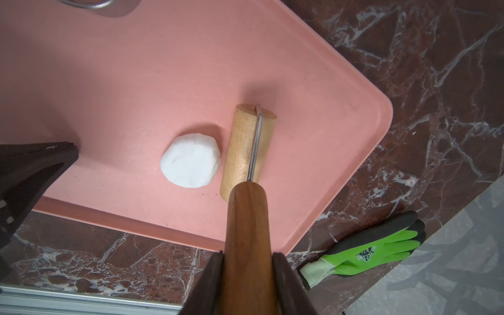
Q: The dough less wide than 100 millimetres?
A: Yes.
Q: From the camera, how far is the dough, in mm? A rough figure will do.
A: 185 millimetres.
